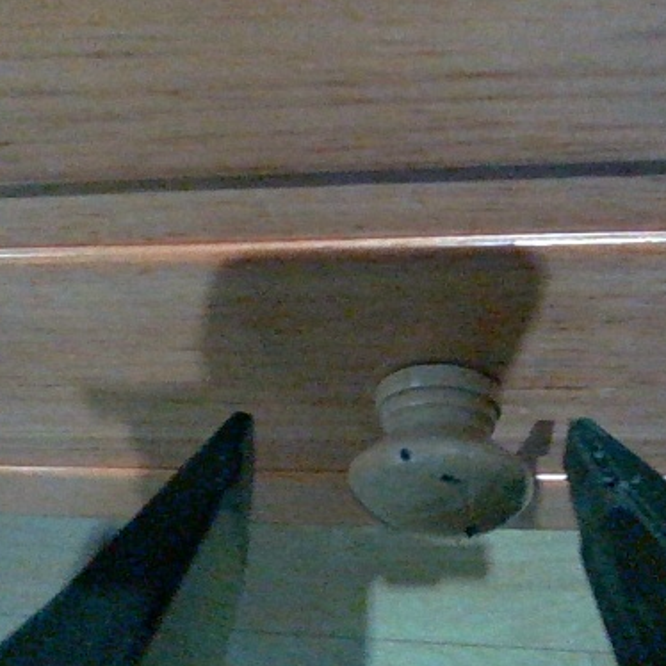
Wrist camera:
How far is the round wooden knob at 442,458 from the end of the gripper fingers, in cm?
1.2 cm
